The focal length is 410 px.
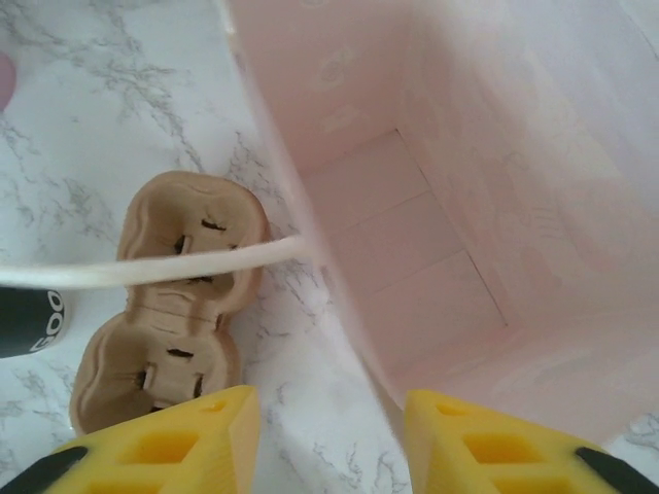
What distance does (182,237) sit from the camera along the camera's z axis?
35.0 centimetres

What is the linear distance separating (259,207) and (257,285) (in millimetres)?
61

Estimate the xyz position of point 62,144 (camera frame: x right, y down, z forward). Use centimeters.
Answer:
(-28.2, -11.2, 42.5)

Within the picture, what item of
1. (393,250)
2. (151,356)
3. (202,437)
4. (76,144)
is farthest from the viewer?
(76,144)

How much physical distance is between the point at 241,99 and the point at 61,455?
407 millimetres

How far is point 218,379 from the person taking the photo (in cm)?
28.5

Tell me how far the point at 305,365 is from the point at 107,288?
0.669 ft

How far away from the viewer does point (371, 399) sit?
1.130 feet

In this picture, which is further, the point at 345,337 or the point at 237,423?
the point at 345,337

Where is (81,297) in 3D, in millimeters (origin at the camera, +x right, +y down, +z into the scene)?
(-237, 46, 385)

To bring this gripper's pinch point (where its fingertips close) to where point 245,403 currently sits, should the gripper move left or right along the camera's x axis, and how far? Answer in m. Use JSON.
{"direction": "left", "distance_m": 0.017}

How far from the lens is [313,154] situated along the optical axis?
0.36 metres

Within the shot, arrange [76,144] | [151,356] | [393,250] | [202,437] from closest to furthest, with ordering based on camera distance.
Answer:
1. [202,437]
2. [151,356]
3. [393,250]
4. [76,144]

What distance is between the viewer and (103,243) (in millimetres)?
396

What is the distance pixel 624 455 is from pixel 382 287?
0.759 ft

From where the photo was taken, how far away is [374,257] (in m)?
0.37

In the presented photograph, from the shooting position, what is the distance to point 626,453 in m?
0.32

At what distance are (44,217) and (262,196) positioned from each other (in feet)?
0.74

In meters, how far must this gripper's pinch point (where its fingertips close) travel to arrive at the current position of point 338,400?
0.27

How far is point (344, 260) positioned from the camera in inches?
14.66

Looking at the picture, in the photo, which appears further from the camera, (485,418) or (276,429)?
(276,429)

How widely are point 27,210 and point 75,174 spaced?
60mm

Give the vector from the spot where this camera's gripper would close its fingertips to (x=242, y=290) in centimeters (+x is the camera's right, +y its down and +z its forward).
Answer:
(-6.4, -0.6, 20.5)

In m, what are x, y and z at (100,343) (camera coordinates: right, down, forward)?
(-0.166, 0.068, 0.292)

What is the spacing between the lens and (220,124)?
0.41 m

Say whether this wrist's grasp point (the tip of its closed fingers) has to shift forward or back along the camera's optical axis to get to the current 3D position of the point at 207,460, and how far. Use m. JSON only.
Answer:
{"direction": "back", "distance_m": 0.032}
